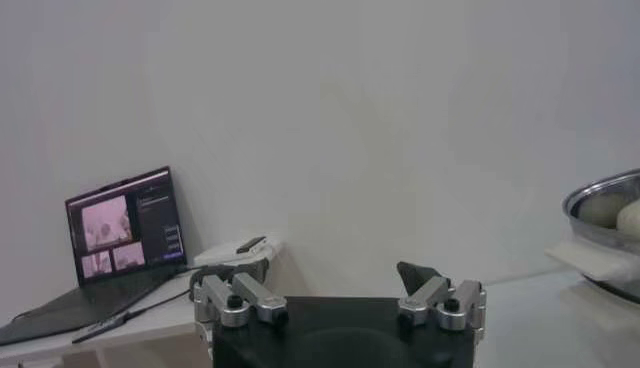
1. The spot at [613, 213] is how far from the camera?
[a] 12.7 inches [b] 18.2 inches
b
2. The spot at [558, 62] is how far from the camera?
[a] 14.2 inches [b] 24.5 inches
b
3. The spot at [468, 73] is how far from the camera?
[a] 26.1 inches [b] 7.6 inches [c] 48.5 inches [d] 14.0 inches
a
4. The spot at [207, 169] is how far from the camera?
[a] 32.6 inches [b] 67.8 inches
a
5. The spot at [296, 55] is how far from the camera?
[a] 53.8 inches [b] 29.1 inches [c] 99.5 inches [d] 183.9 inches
b
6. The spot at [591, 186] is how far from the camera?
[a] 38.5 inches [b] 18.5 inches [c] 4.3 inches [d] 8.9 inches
b
